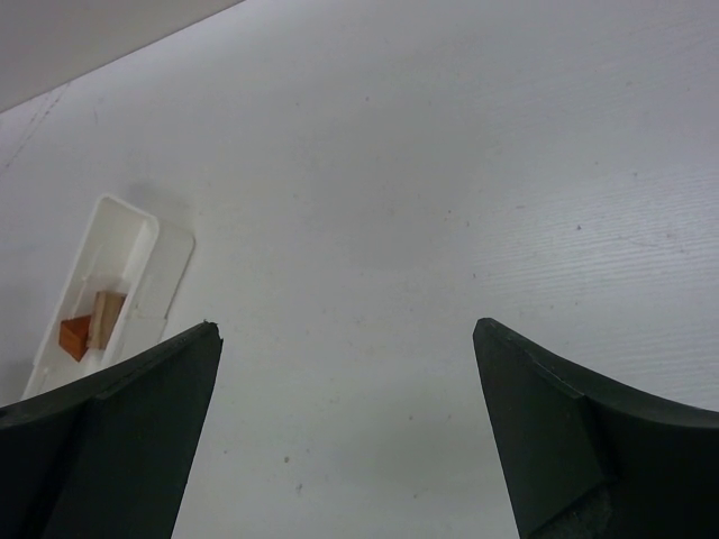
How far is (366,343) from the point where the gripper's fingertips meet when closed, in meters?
0.250

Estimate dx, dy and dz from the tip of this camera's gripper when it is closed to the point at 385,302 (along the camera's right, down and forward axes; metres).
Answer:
(0.027, 0.007, 0.243)

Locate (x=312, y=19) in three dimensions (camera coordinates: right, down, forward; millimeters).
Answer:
(-50, -259, 451)

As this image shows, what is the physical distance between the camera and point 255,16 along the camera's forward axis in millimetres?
480

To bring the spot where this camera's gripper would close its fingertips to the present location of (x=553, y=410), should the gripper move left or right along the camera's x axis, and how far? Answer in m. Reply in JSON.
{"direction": "right", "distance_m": 0.043}

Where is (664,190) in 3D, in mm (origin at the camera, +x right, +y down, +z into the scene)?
(221, -60, 321)

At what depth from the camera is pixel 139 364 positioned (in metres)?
0.104

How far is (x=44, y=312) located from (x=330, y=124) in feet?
1.445

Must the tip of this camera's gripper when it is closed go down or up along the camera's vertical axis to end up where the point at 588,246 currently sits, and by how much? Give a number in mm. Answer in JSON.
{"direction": "up", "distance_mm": 39}

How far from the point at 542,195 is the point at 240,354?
31.4 cm

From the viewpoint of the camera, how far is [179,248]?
18.87 inches

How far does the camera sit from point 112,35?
513mm

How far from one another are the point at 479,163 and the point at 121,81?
0.459 meters

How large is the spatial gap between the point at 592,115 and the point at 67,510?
39.1cm

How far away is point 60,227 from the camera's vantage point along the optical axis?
0.564m

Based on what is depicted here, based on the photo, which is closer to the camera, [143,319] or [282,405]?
[282,405]

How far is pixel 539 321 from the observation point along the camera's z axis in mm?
344

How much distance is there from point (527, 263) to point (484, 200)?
2.47 inches

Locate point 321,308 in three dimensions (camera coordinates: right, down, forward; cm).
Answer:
(-3.7, 3.3, 41.5)

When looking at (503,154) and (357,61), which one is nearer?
(503,154)

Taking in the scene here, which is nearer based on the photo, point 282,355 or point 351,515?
point 351,515

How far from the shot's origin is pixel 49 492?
2.74 inches

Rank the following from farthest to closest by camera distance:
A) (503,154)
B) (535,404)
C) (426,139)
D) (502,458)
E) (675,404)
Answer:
(426,139), (503,154), (502,458), (535,404), (675,404)

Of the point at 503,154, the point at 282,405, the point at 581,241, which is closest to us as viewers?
the point at 581,241

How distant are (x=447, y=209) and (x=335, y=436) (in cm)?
22.4

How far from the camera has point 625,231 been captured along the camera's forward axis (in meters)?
0.328

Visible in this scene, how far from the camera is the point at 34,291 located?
570 mm
